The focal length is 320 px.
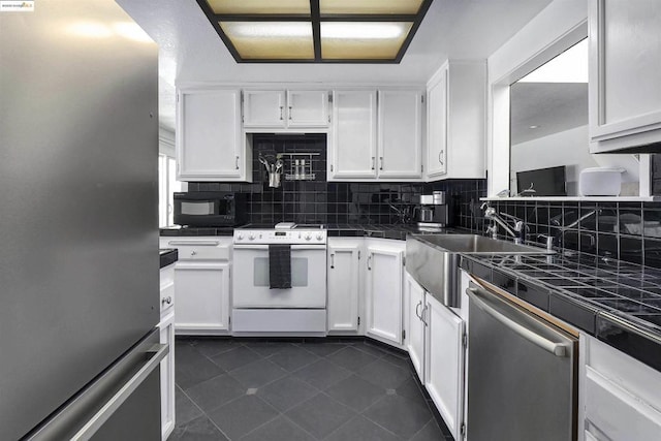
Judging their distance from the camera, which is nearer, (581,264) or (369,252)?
(581,264)

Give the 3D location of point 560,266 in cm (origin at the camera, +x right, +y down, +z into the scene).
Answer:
(82, 17, 114)

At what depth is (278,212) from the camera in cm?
316

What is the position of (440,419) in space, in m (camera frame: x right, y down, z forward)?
(0.57, 1.03, 1.64)

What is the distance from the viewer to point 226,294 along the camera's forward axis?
2566mm

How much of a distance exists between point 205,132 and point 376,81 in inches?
61.0

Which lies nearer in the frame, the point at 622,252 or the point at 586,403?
the point at 586,403

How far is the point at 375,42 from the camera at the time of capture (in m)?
2.00

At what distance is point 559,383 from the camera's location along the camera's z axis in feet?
2.59

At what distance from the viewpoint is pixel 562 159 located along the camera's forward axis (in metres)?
1.80

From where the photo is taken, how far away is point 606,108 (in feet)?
3.36

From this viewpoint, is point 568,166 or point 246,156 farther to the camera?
point 246,156

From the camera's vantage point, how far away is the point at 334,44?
2010 mm

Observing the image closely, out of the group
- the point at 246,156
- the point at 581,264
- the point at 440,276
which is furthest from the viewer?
the point at 246,156

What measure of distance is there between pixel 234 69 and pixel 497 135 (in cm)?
203

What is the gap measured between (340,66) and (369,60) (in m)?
0.31

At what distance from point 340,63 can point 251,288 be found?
1.82 meters

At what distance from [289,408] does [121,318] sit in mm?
1336

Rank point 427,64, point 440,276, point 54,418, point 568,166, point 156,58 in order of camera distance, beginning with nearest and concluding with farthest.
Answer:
point 54,418
point 156,58
point 440,276
point 568,166
point 427,64

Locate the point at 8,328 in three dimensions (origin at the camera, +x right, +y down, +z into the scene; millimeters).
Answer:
(-453, 153, 448)

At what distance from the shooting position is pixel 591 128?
1.08 metres

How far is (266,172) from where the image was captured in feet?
10.2

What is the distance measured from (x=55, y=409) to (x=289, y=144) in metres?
2.81
